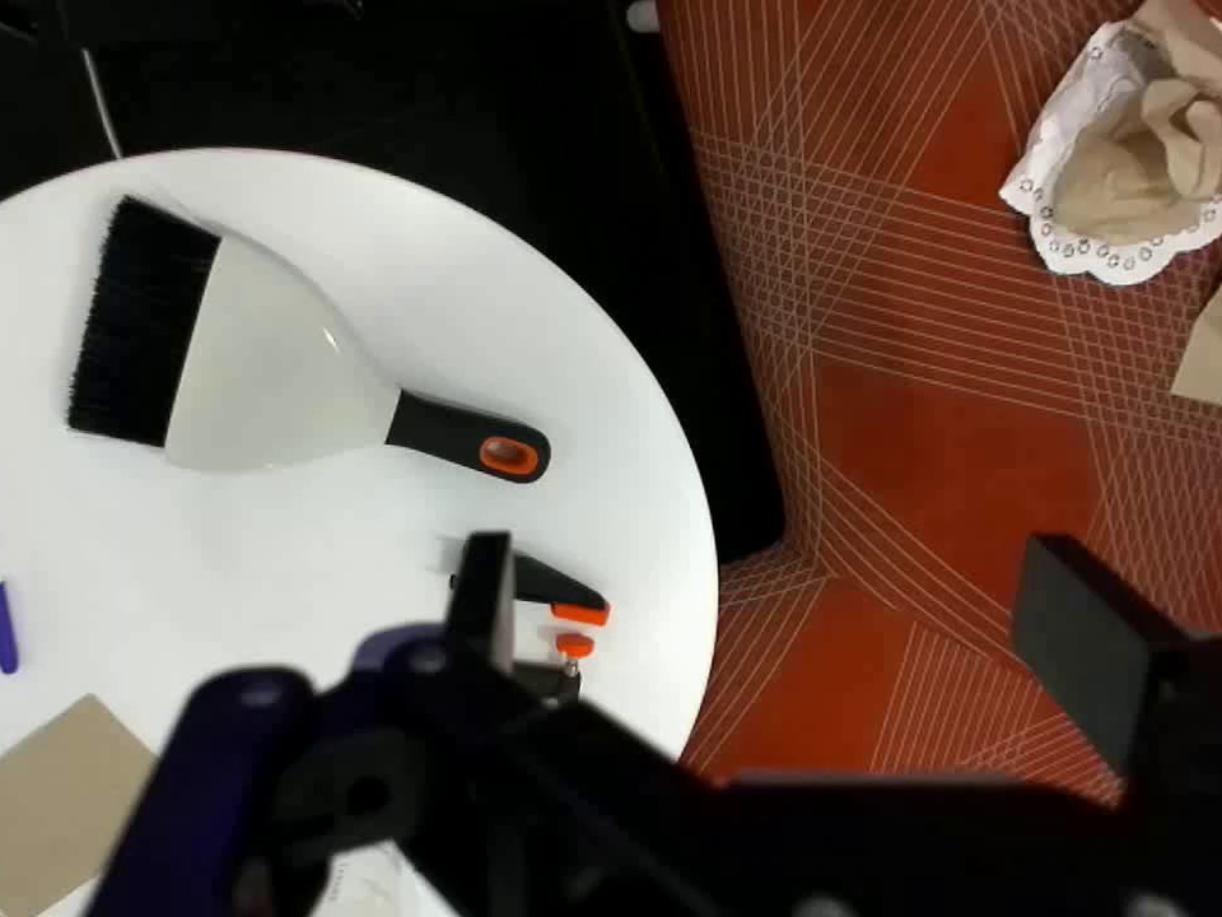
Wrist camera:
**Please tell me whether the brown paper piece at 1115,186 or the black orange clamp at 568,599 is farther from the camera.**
brown paper piece

